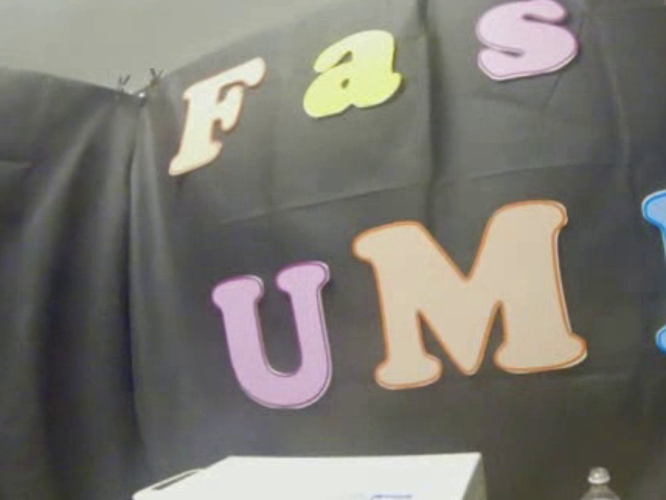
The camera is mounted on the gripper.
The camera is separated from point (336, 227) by 92.5 centimeters.
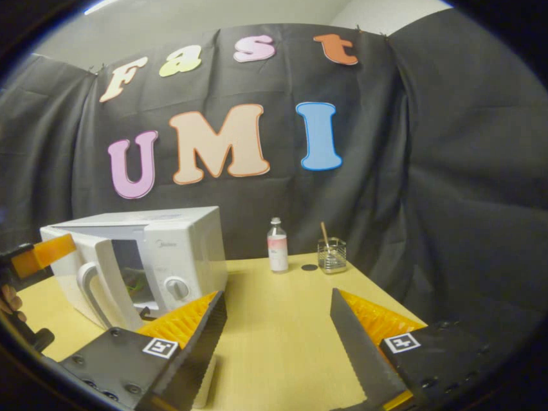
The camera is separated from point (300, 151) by 71.3 centimeters.
